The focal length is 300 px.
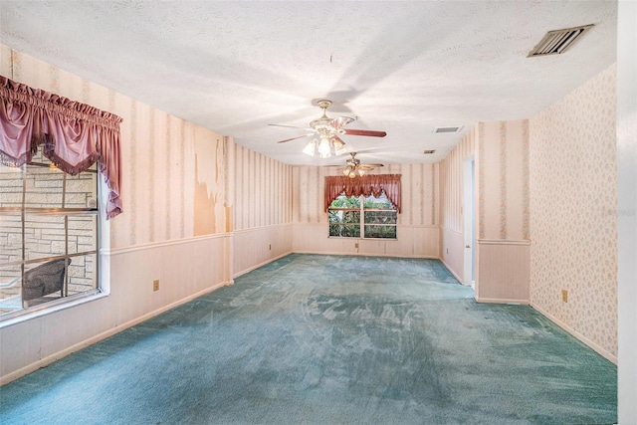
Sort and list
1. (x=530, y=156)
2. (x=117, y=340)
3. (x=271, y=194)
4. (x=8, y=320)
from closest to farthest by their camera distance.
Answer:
(x=8, y=320) → (x=117, y=340) → (x=530, y=156) → (x=271, y=194)

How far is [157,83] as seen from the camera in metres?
2.80

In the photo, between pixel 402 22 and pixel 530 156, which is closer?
pixel 402 22

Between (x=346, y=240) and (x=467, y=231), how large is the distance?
12.1ft

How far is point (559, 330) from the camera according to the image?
3.04 metres

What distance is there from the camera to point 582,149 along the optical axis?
2.84m

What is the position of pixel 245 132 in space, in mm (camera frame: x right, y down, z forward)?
(-1130, -1230, 4617)

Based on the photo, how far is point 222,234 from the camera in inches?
188

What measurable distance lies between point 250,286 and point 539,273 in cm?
398

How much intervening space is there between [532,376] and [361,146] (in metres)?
4.22

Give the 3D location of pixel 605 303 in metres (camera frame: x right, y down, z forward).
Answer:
(2.43, 0.77, 2.54)

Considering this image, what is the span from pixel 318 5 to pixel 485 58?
1442 mm

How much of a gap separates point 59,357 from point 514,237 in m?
5.03

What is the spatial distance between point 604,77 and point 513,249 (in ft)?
7.08

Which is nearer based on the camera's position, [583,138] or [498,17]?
[498,17]

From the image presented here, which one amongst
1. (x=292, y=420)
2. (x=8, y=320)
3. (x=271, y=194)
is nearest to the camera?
(x=292, y=420)

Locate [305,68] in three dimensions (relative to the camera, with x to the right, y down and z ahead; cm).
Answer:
(-11, -120, 248)

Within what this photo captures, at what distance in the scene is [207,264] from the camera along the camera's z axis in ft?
14.6

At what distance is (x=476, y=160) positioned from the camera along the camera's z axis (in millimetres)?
4074

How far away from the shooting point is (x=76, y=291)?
2.80 m

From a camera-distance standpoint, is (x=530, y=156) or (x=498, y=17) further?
(x=530, y=156)

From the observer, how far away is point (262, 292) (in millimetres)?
4449

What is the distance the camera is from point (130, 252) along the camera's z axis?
318 centimetres
